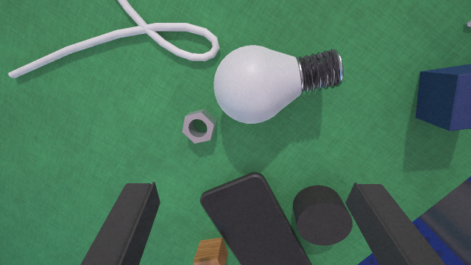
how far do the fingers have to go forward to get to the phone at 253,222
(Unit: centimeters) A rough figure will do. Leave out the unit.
7
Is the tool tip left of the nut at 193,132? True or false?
False.
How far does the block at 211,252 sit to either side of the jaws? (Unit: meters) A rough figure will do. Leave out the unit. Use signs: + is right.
-0.03
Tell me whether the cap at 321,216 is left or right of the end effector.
right
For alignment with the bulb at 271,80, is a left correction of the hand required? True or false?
False.
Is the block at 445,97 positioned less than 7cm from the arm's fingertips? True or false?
False.
